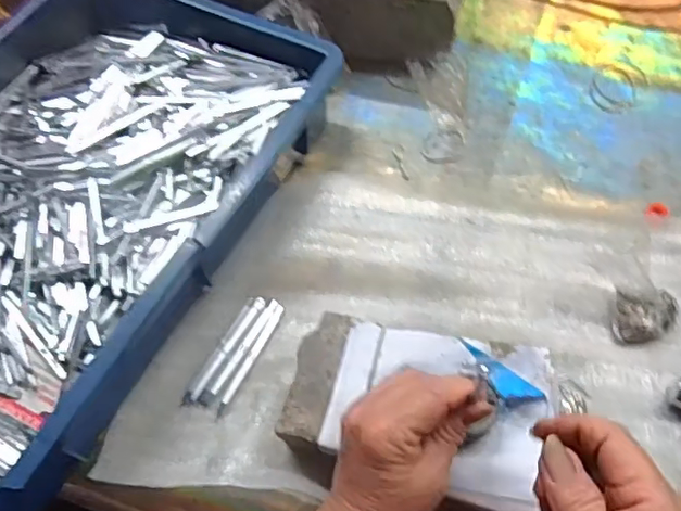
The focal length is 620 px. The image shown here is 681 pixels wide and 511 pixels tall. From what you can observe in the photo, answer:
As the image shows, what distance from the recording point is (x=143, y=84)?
21.25 inches

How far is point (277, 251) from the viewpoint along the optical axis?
0.492 m

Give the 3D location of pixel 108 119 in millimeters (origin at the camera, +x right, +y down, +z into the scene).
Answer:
(-193, -113, 524)

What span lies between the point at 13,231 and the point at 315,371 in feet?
0.877

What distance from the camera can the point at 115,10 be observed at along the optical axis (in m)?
0.592

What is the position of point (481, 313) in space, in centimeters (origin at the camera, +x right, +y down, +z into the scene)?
(10.5, 4.3, 46.1)

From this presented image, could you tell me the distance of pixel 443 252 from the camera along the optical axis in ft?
1.580

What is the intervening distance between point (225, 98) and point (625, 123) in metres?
0.349

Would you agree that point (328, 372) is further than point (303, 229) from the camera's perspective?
No

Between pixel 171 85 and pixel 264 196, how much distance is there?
131 mm

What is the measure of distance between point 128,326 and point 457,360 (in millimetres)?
212

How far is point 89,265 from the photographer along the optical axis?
469 mm

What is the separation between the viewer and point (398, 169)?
1.761 ft

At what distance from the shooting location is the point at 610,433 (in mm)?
282

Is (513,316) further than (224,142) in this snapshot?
No

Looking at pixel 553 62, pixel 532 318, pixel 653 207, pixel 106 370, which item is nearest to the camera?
pixel 106 370

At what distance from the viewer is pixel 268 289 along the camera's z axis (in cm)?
48.3

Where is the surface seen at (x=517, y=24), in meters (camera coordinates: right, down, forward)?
(0.177, -0.231, 0.613)

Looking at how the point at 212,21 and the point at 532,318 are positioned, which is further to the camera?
the point at 212,21

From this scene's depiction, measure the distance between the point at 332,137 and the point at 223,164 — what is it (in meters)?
0.109

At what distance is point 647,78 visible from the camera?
0.564 metres

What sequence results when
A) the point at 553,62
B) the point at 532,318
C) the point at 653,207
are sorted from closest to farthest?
the point at 532,318
the point at 653,207
the point at 553,62

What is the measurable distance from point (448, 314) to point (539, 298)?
0.229 feet
